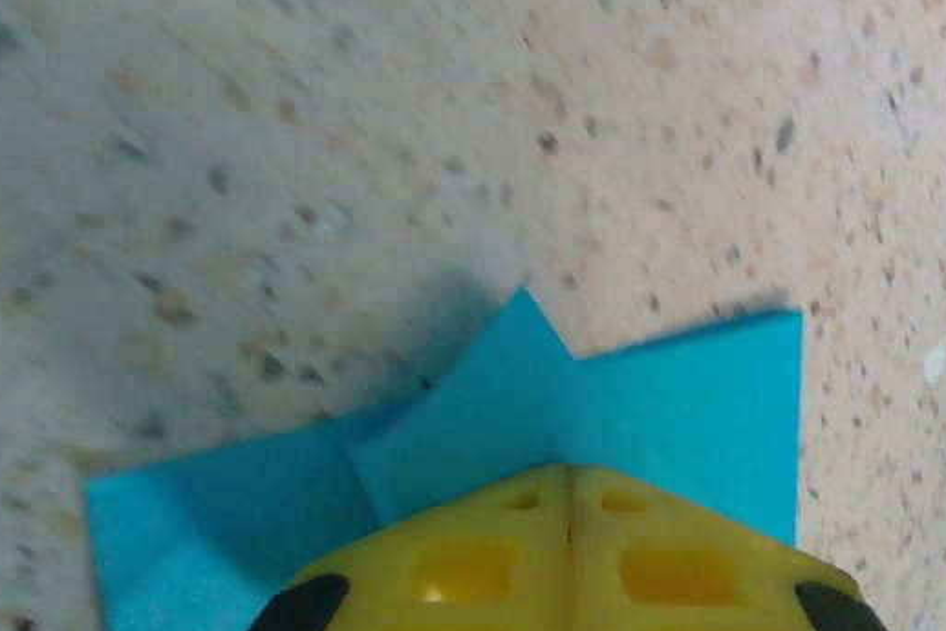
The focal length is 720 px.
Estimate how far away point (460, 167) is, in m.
0.081
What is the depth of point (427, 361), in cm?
8.3
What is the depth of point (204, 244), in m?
0.069
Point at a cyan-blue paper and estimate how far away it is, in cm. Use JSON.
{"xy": [202, 534], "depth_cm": 7.1}
